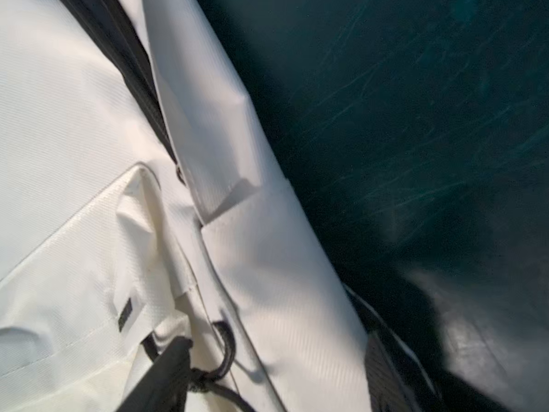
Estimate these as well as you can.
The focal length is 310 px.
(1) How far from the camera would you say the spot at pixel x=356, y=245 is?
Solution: Around 12.3 cm
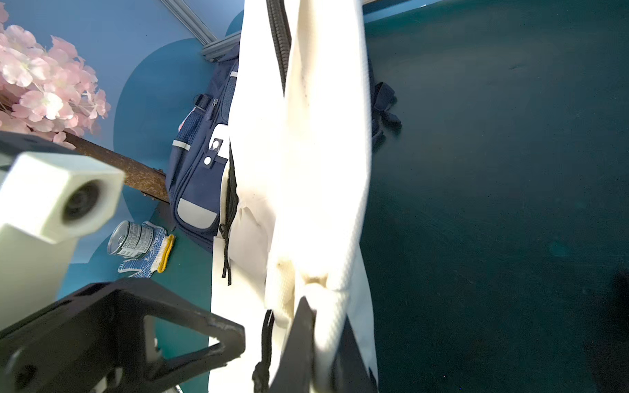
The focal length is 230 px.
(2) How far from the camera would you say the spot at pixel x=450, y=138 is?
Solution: Around 31.2 cm
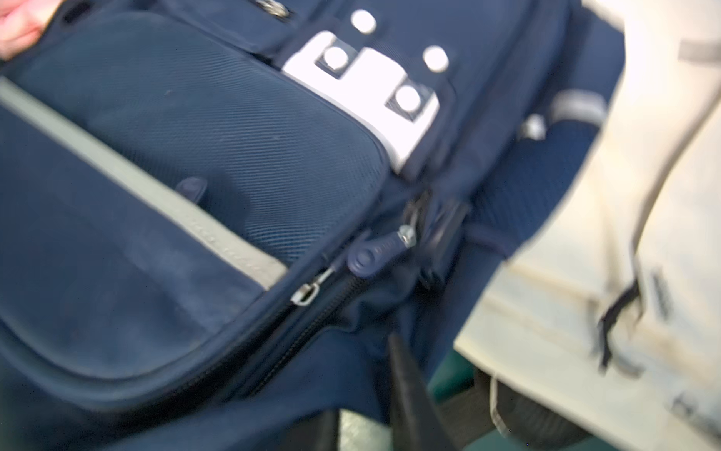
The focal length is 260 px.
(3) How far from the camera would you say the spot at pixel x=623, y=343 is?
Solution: Around 17.6 cm
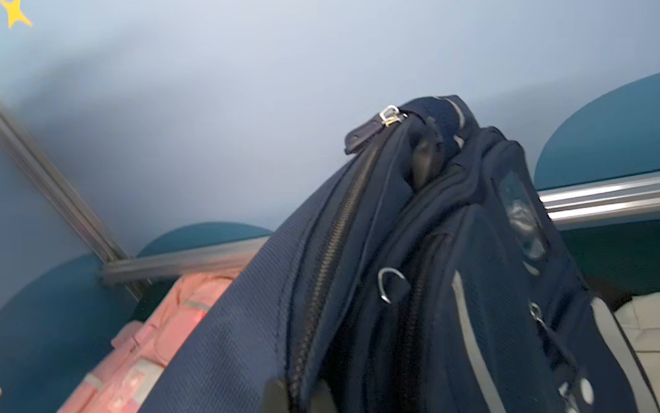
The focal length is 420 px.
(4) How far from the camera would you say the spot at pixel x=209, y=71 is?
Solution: Around 54.8 cm
